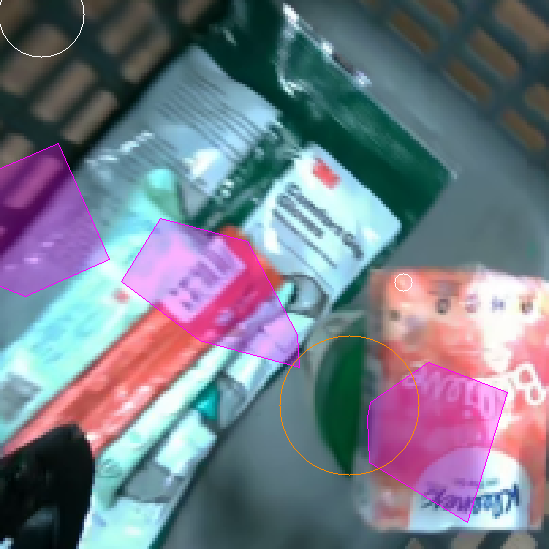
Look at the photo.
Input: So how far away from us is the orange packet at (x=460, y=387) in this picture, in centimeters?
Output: 13.8 centimetres
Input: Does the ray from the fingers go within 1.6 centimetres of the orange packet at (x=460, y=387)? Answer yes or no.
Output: no
